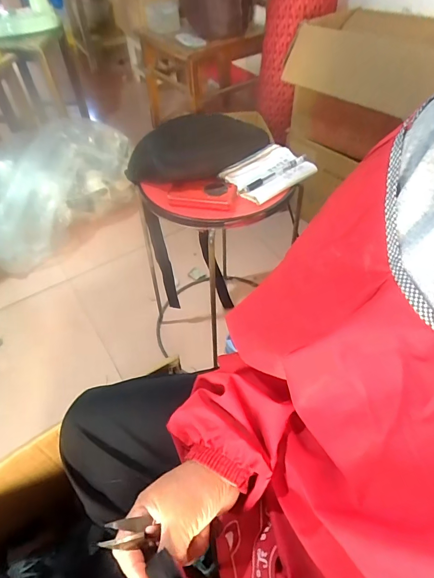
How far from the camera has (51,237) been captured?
1252 millimetres

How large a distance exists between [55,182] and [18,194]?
13.3cm

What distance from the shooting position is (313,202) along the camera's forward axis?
3.634ft

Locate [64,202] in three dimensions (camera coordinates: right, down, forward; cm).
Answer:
(-50.5, -28.6, 124.2)

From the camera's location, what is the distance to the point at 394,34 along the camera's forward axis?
105.1 centimetres

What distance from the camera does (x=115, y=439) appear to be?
47.5 cm

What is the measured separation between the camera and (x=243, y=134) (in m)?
0.742

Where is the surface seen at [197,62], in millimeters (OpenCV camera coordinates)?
(-75, -852, 1407)

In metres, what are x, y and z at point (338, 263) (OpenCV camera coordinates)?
(0.103, -0.022, 0.316)

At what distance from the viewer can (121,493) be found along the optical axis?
0.466m

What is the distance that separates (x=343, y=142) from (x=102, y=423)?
103.1 cm

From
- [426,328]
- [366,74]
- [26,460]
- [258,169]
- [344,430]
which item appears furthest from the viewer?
[366,74]

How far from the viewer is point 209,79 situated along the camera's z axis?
61.80 inches

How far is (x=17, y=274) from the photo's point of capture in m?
1.214

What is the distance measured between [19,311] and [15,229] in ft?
0.856

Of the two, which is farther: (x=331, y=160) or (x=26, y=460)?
(x=331, y=160)

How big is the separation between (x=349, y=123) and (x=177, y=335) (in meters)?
0.817

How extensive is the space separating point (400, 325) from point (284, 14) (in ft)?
4.924

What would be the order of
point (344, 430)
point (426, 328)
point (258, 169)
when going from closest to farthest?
point (426, 328), point (344, 430), point (258, 169)

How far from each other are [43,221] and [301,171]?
0.907 meters

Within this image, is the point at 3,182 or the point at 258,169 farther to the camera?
the point at 3,182

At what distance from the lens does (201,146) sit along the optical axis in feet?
2.298

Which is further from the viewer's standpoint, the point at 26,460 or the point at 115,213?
the point at 115,213
